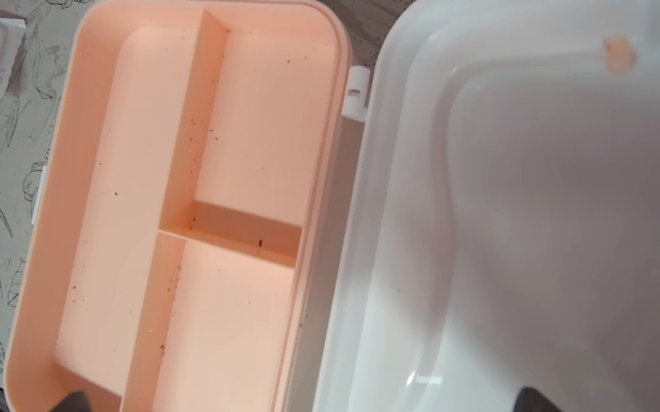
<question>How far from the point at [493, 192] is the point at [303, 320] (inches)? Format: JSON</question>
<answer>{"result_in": 3.5}</answer>
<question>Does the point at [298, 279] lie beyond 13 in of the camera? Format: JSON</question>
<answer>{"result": false}</answer>
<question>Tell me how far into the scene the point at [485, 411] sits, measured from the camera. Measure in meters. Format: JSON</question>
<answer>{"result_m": 0.155}</answer>
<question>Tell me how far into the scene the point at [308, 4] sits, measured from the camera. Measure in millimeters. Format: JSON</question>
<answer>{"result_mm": 179}</answer>
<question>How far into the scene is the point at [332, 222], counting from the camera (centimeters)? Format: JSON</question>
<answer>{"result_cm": 18.2}</answer>
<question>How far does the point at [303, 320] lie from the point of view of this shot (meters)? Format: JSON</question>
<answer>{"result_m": 0.182}</answer>
